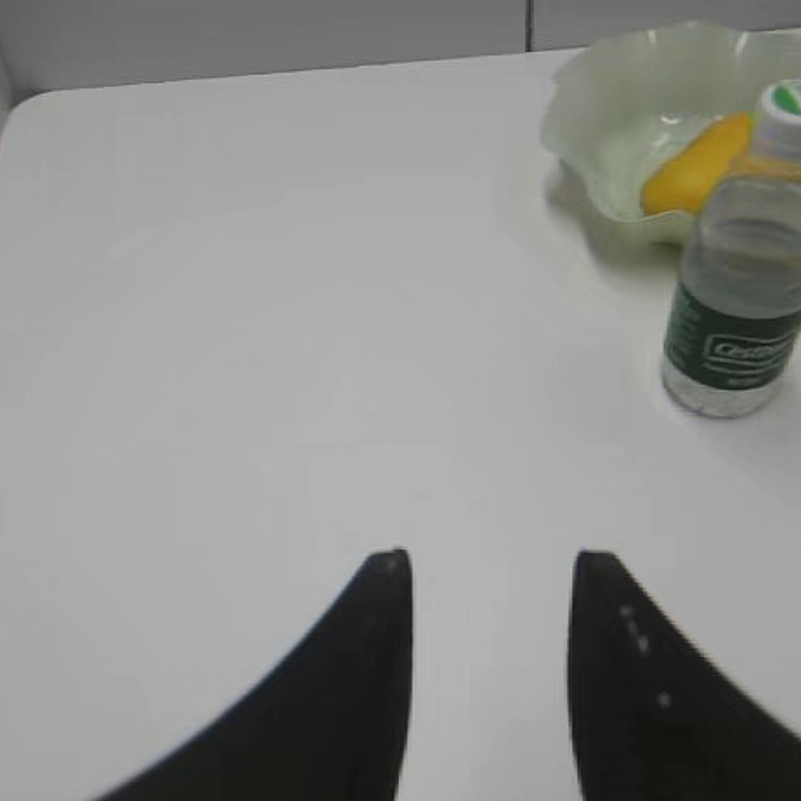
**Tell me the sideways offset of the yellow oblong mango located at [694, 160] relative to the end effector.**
12.7 cm to the right

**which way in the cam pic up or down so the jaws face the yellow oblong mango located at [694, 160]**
Up

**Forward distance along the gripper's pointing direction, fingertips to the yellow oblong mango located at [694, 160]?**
41.8 cm

